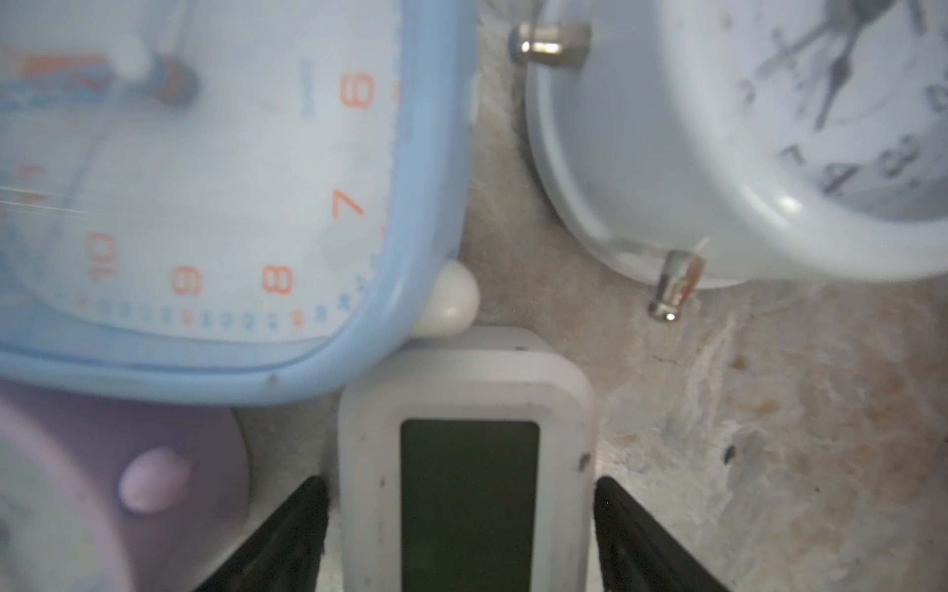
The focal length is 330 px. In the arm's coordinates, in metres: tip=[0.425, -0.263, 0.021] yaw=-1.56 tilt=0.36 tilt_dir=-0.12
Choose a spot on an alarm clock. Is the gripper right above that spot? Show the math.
Alarm clock: pixel (466, 462)
Where the gripper would land: (468, 488)
Gap right in the image ≈ -0.001 m
Gap up in the image ≈ 0.022 m
Image right, in the arm's axes = (cos(yaw), sin(yaw)) = (cos(-1.56), sin(-1.56)) = (0.011, -1.000)
Image up, in the arm's axes = (-sin(yaw), cos(yaw)) = (1.000, 0.011)
Move = gap right × image right + gap up × image up = -0.001 × (0.011, -1.000) + 0.022 × (1.000, 0.011) = (0.022, 0.001) m
Goal = tip + move = (0.425, -0.263) + (0.022, 0.001) = (0.447, -0.262) m
Distance to move = √(0.022² + 0.001²) = 0.022 m
Lined up (within 0.02 m)? 0.022 ≥ 0.02, so no
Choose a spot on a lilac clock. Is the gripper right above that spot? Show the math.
Lilac clock: pixel (77, 487)
Where the gripper would land: (468, 488)
Gap right in the image ≈ -0.070 m
Gap up in the image ≈ 0.023 m
Image right, in the arm's axes = (cos(yaw), sin(yaw)) = (cos(-1.56), sin(-1.56)) = (0.011, -1.000)
Image up, in the arm's axes = (-sin(yaw), cos(yaw)) = (1.000, 0.011)
Move = gap right × image right + gap up × image up = -0.070 × (0.011, -1.000) + 0.023 × (1.000, 0.011) = (0.022, 0.070) m
Goal = tip + move = (0.425, -0.263) + (0.022, 0.070) = (0.447, -0.193) m
Distance to move = √(0.022² + 0.070²) = 0.073 m
Lined up (within 0.02 m)? 0.073 ≥ 0.02, so no
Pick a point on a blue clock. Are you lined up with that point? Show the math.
Blue clock: pixel (204, 178)
Where the gripper would land: (468, 488)
Gap right in the image ≈ -0.043 m
Gap up in the image ≈ 0.072 m
Image right, in the arm's axes = (cos(yaw), sin(yaw)) = (cos(-1.56), sin(-1.56)) = (0.011, -1.000)
Image up, in the arm's axes = (-sin(yaw), cos(yaw)) = (1.000, 0.011)
Move = gap right × image right + gap up × image up = -0.043 × (0.011, -1.000) + 0.072 × (1.000, 0.011) = (0.072, 0.044) m
Goal = tip + move = (0.425, -0.263) + (0.072, 0.044) = (0.497, -0.219) m
Distance to move = √(0.072² + 0.044²) = 0.084 m
Lined up (within 0.02 m)? 0.084 ≥ 0.02, so no
